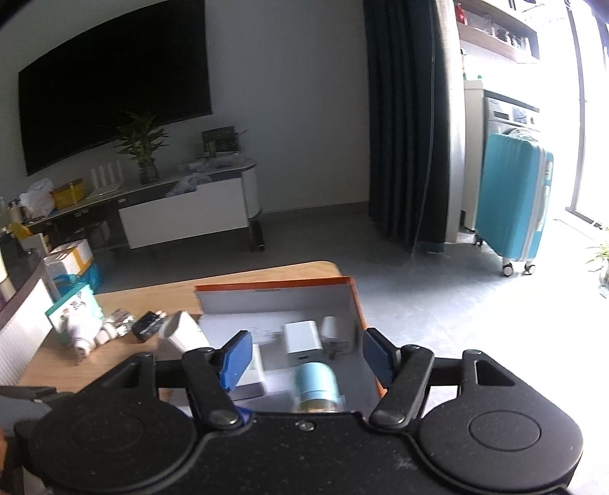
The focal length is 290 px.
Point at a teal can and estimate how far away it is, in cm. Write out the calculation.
Position in the image: (316, 384)
Endpoints: (293, 389), (338, 385)
Span in pixels = √((338 − 293)² + (389 − 385)²) = 45 px
Physical span ≈ 4.1 cm
Distance from the camera = focal length × physical span ÷ span in pixels = 290 × 4.1 ÷ 45 = 26.4 cm
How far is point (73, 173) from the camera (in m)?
1.245
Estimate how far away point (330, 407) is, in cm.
22.1
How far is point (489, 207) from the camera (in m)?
1.172
